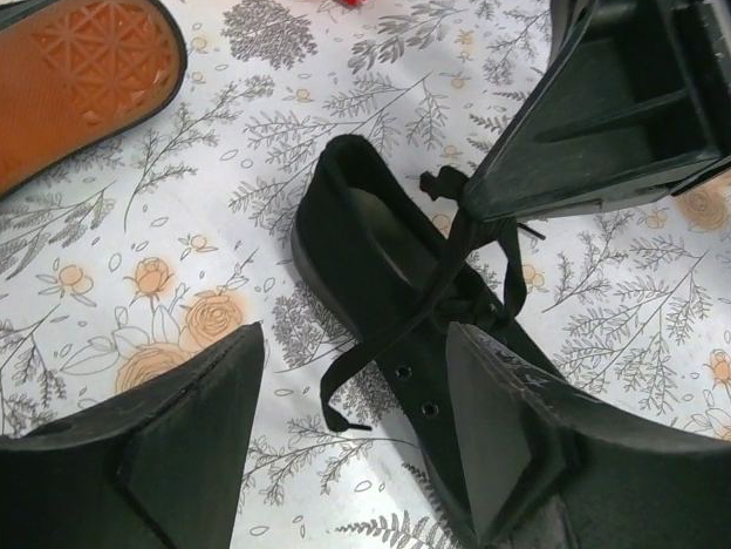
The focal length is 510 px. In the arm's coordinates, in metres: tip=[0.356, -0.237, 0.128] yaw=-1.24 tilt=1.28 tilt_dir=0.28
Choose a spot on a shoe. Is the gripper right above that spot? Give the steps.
Shoe: pixel (0, 86)
Spot straight below the gripper: (312, 398)
Offset right in the picture: about -0.150 m
Offset up in the picture: about 0.119 m
Picture right, in the arm's axes = (cos(yaw), sin(yaw)) = (cos(-1.24), sin(-1.24)) = (0.325, -0.946)
Picture up, in the arm's axes = (-sin(yaw), cos(yaw)) = (0.946, 0.325)
Move = offset right * picture right + offset up * picture up = -0.150 * (0.325, -0.946) + 0.119 * (0.946, 0.325) = (0.064, 0.181) m
New position = tip + move = (0.356, -0.237) + (0.064, 0.181) = (0.420, -0.056) m
Distance to move = sqrt(0.064^2 + 0.181^2) = 0.192 m
Lined up (within 0.02 m)? 0.192 >= 0.02, so no
